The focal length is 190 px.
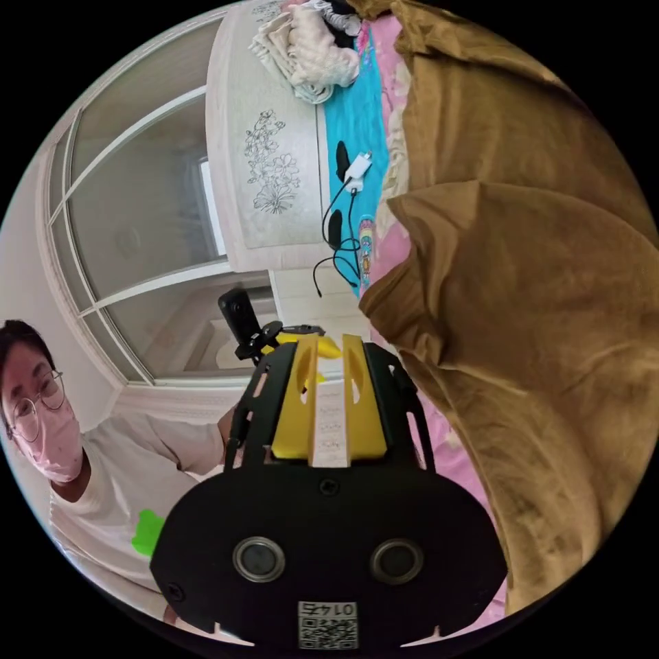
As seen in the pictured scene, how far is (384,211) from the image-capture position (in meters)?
0.249

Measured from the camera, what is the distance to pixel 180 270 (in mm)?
938

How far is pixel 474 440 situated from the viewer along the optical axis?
4.10 inches

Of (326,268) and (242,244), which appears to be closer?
(242,244)

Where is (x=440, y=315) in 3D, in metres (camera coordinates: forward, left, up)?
(0.146, -0.094, 0.018)

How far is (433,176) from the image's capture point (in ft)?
0.383

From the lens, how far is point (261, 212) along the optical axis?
682 millimetres

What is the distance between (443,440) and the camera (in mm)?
173

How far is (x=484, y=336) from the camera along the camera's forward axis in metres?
0.099

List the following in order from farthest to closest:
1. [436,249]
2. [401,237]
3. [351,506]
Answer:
1. [401,237]
2. [436,249]
3. [351,506]

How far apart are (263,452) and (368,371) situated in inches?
2.29

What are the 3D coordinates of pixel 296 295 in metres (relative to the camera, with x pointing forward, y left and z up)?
(1.150, 0.194, 0.253)

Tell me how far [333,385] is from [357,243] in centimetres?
134.9

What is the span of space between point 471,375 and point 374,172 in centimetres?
38.3

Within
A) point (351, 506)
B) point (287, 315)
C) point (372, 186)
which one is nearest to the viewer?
point (351, 506)

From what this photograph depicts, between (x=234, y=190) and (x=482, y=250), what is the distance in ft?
3.004

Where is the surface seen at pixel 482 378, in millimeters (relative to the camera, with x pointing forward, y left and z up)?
(101, -100, -27)

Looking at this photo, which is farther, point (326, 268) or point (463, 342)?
point (326, 268)

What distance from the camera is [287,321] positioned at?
126.1 cm

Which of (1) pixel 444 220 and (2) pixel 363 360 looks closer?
(2) pixel 363 360

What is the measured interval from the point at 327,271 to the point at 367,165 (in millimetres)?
759

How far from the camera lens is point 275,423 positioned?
6.7 cm

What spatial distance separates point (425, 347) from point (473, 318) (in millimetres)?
51
